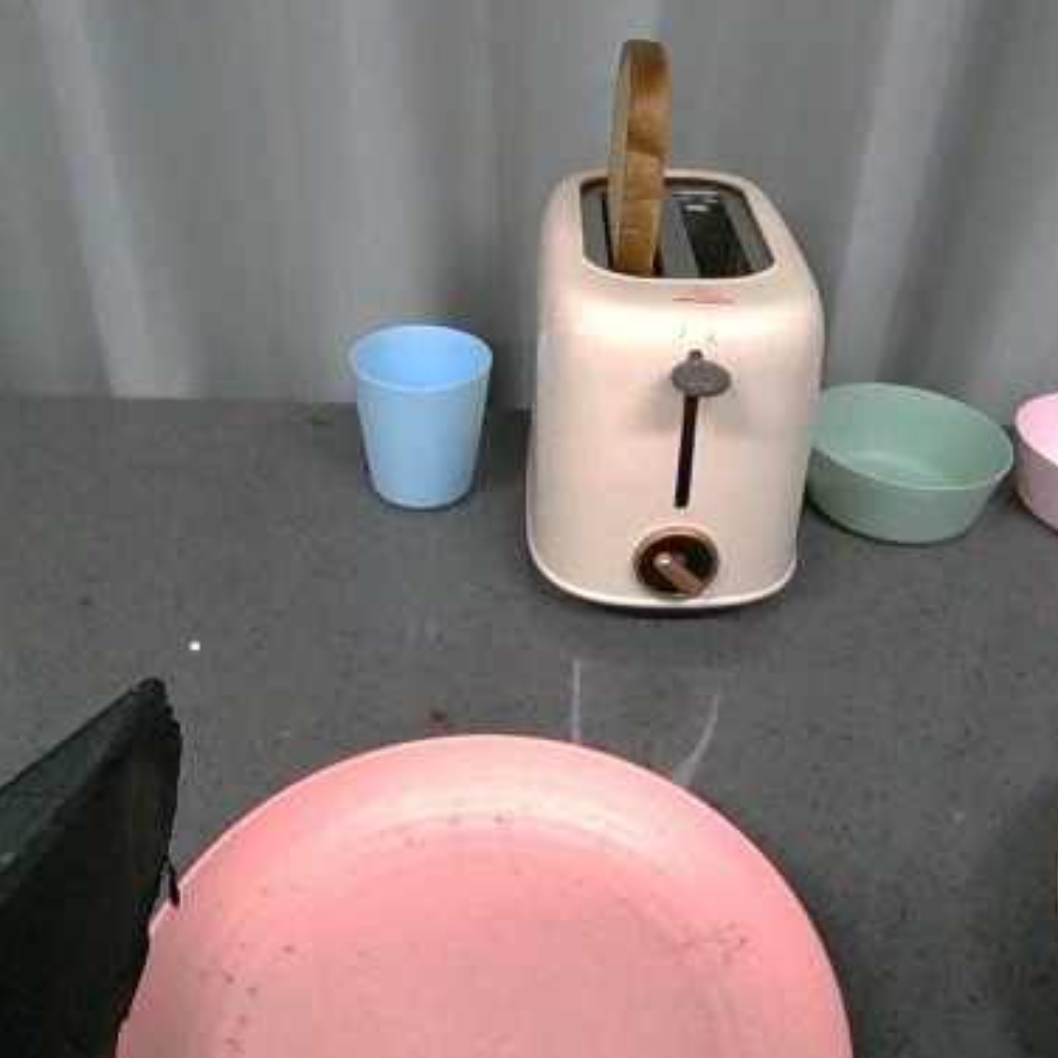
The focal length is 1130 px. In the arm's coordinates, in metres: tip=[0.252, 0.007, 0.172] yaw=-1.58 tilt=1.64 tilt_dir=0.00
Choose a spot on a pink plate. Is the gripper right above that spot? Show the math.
Pink plate: at (485, 949)
Spot straight below the gripper: below the picture
Offset right in the picture ≈ -0.021 m
Offset up in the picture ≈ 0.206 m
Picture right, in the arm's axes = (cos(yaw), sin(yaw)) = (cos(-1.58), sin(-1.58)) = (-0.009, -1.000)
Picture up, in the arm's axes = (-sin(yaw), cos(yaw)) = (1.000, -0.009)
Move = offset right × picture right + offset up × picture up = -0.021 × (-0.009, -1.000) + 0.206 × (1.000, -0.009) = (0.206, 0.019) m
Target = tip + move = (0.252, 0.007) + (0.206, 0.019) = (0.458, 0.026) m
Distance to move = √(0.206² + 0.019²) = 0.207 m
Lined up (within 0.02 m)? 0.207 ≥ 0.02, so no
